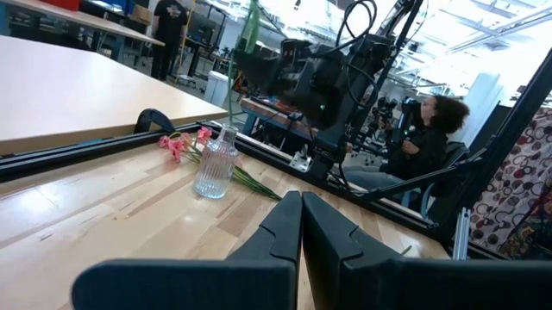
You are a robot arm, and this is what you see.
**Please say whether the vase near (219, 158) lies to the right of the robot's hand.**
no

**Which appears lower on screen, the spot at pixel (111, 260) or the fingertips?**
the spot at pixel (111, 260)

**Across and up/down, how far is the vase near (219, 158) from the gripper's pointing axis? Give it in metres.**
0.111 metres to the left, 0.109 metres down

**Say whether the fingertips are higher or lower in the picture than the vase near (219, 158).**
lower

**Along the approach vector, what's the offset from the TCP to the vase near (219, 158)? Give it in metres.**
0.353 metres

